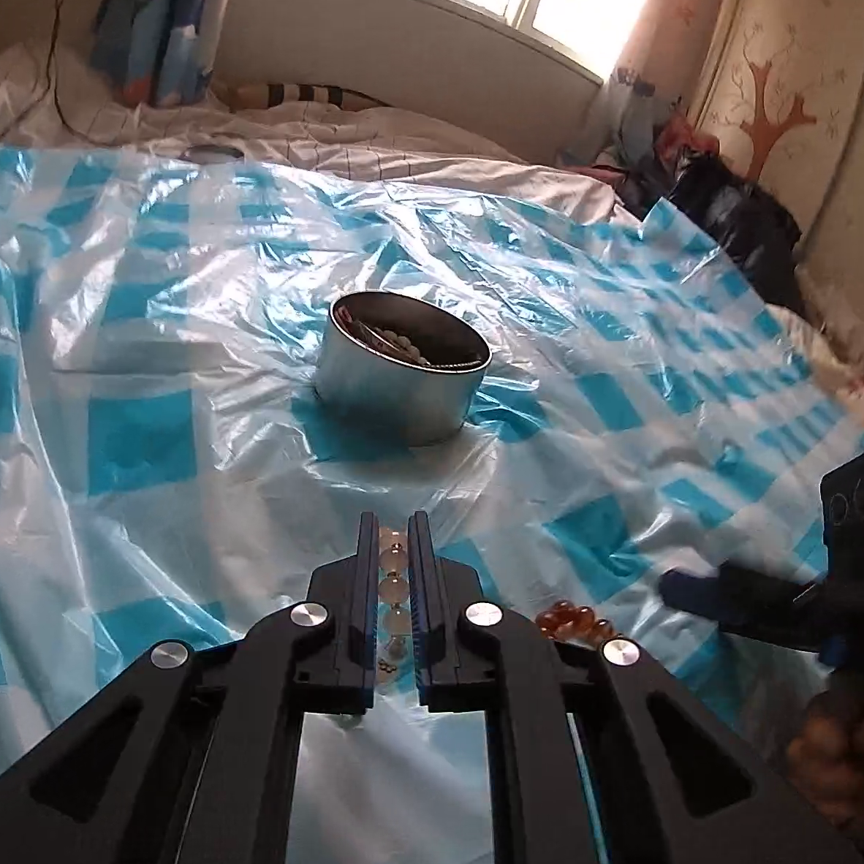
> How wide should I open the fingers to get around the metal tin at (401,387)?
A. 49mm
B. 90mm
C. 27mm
B
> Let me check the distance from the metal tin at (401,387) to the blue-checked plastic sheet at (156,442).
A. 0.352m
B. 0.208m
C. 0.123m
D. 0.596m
C
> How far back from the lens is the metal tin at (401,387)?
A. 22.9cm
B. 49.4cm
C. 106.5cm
A
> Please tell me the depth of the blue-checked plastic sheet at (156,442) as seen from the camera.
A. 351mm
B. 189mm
B
